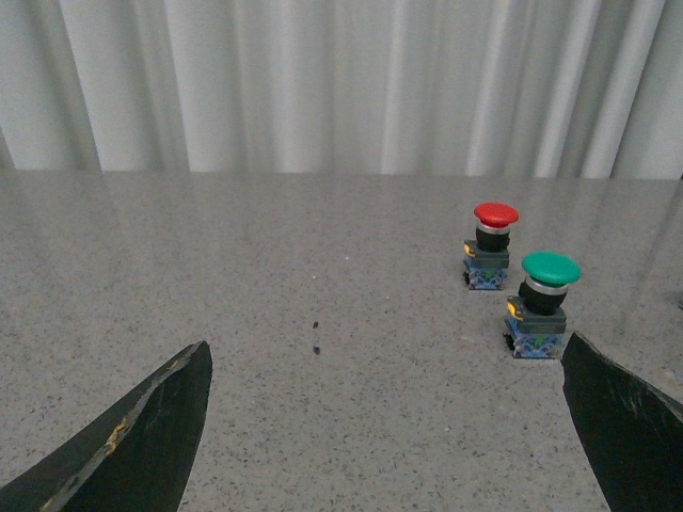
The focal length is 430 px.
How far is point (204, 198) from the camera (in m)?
0.62
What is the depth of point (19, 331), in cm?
34.8
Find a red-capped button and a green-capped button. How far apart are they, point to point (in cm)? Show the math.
Red-capped button: pixel (498, 216), depth ≈ 37.1 cm
Green-capped button: pixel (553, 269), depth ≈ 29.3 cm
Gap in the image plane ≈ 4.6 cm
Depth gap = 37.1 - 29.3 = 7.8 cm
Total distance = √(gap in the image plane² + depth gap²) = √(4.6² + 7.8²) = 9.1 cm
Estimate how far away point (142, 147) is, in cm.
71.7
